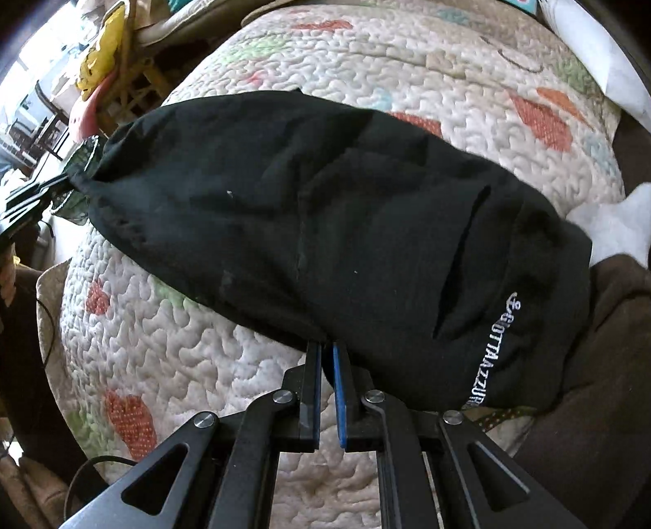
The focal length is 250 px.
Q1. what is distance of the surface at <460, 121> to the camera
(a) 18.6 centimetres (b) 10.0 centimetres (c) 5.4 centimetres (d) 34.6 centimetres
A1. a

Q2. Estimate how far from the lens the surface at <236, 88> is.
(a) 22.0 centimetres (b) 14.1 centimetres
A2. a

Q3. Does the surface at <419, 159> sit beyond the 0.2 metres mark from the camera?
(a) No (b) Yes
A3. a

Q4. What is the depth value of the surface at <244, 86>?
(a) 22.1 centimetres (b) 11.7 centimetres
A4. a

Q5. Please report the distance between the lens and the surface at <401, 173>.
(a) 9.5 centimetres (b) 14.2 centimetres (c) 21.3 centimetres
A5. b

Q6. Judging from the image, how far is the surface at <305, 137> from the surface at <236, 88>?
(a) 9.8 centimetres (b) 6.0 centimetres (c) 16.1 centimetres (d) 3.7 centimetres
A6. c

